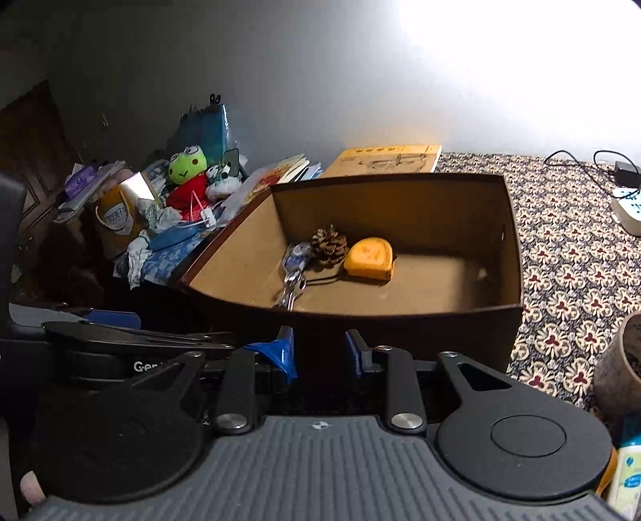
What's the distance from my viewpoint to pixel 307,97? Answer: about 67.5 cm
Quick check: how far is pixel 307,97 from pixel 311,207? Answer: about 42.9 cm
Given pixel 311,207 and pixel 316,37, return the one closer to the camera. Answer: pixel 311,207
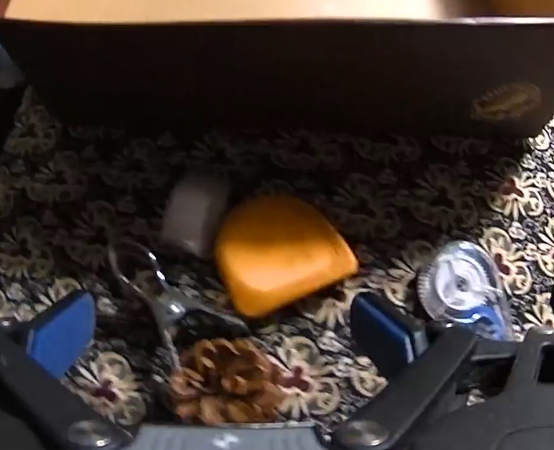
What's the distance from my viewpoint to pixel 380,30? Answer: about 16.8 cm
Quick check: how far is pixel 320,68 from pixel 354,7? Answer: about 14.0 cm
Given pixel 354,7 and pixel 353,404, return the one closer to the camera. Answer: pixel 353,404
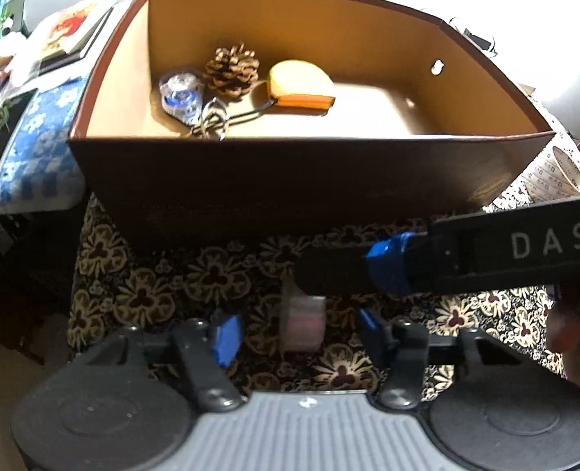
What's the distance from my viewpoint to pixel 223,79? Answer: about 23.9 cm
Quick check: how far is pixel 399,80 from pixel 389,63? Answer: about 3.1 cm
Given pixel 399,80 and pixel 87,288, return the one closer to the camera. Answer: pixel 87,288
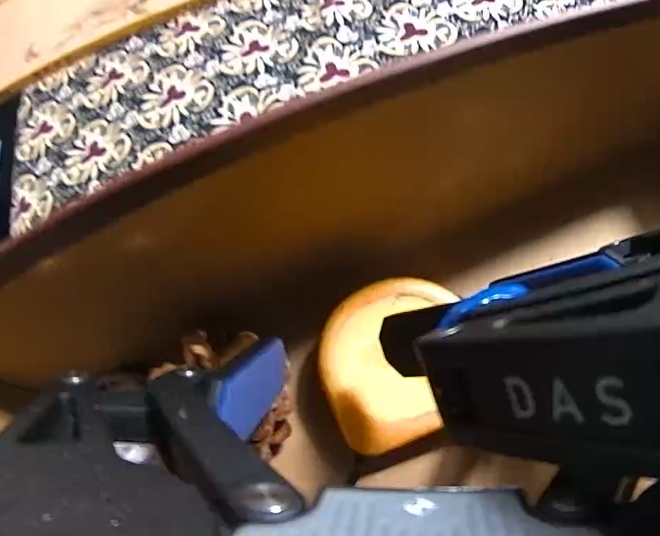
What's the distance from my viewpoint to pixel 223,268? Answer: about 15.3 cm
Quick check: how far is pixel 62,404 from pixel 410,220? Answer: about 12.5 cm
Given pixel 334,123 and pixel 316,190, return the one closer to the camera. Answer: pixel 334,123
